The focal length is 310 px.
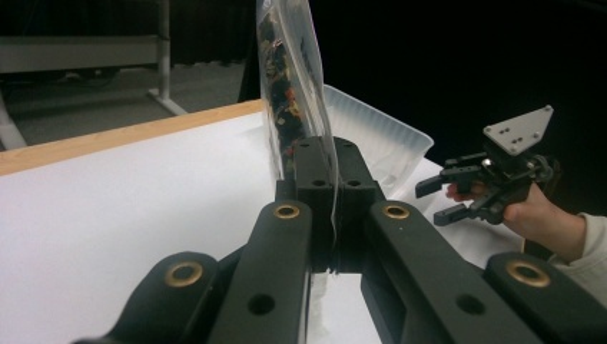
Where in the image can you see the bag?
(291, 79)

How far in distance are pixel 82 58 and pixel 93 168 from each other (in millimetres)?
1463

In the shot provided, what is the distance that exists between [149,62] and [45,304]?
176.9 centimetres

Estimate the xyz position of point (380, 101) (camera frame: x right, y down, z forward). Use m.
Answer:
(0.270, -0.252, 1.098)

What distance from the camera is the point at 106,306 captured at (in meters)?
0.259

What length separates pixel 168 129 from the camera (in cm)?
51.3

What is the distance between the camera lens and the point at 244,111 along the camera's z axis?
2.110 feet

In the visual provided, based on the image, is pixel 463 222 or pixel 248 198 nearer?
pixel 248 198

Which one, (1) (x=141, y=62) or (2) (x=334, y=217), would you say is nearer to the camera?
(2) (x=334, y=217)

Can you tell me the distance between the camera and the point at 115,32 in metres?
1.830

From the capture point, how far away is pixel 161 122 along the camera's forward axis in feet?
1.744

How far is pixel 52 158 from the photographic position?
39.4cm

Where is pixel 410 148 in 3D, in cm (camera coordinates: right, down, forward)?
(17.3, -3.9, 50.5)

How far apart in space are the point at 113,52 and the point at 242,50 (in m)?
1.311

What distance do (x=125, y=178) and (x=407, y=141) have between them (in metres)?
0.413

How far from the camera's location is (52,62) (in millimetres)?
1400

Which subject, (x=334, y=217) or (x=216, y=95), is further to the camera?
(x=216, y=95)

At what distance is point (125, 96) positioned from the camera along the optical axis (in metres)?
1.816
